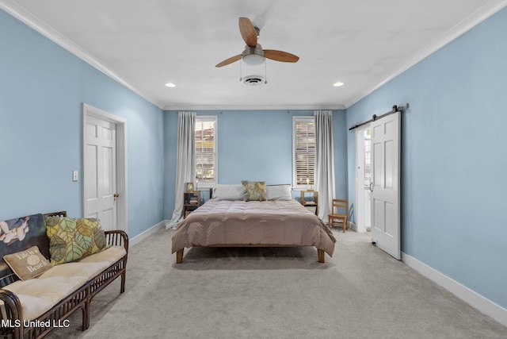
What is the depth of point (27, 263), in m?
1.978
